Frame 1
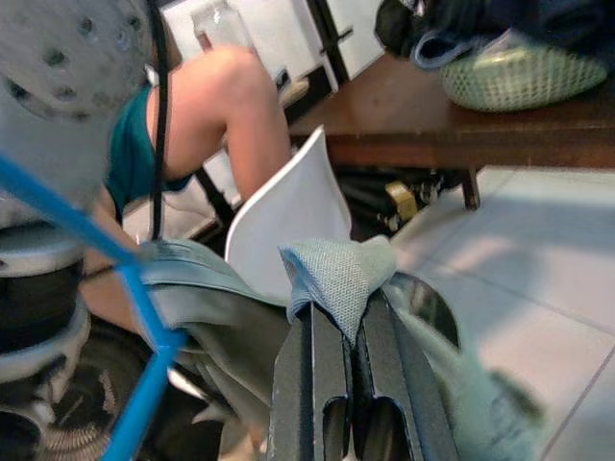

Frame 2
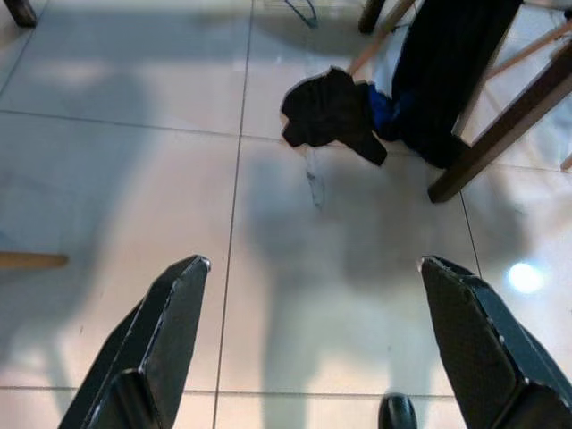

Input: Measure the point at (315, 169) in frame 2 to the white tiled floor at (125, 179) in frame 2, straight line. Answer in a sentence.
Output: From the point at (315, 169) in frame 2 to the white tiled floor at (125, 179) in frame 2 it is 0.460 metres.
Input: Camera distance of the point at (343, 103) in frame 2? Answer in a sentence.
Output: The point at (343, 103) in frame 2 appears at a camera distance of 0.991 metres.
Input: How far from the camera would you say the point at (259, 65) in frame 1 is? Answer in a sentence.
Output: The z-distance from the camera to the point at (259, 65) in frame 1 is 0.619 metres.
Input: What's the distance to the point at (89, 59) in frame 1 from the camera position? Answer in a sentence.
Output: Relative to the camera, the point at (89, 59) in frame 1 sits at a depth of 0.142 metres.
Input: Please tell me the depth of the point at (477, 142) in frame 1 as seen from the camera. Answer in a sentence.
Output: Looking through the camera, the point at (477, 142) in frame 1 is about 0.548 metres away.
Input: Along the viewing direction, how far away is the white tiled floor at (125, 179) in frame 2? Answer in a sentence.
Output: The camera is separated from the white tiled floor at (125, 179) in frame 2 by 0.860 metres.
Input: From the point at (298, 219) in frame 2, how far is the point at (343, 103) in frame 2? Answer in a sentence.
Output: distance from the point at (298, 219) in frame 2 to the point at (343, 103) in frame 2 is roughly 0.356 metres
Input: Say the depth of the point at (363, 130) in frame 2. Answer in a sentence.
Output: The estimated depth of the point at (363, 130) in frame 2 from the camera is 0.982 metres.
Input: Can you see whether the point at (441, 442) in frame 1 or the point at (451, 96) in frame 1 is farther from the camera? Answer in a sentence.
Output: When the point at (441, 442) in frame 1 and the point at (451, 96) in frame 1 are compared by camera distance, the farther is the point at (451, 96) in frame 1.
